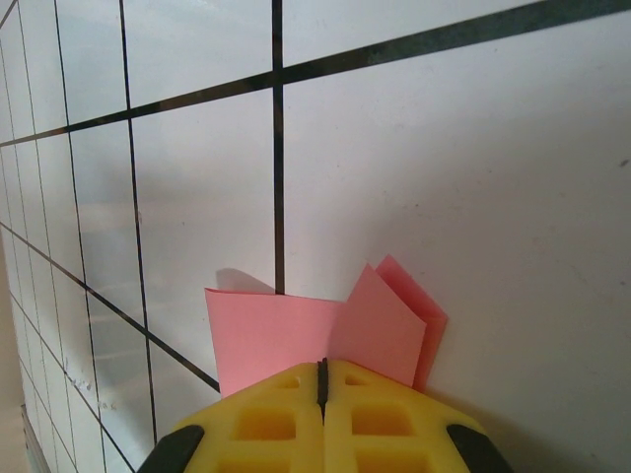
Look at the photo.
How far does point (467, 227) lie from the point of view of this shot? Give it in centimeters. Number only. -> 6.7
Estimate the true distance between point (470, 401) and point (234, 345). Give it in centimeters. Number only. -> 7.6
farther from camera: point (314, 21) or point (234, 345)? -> point (234, 345)
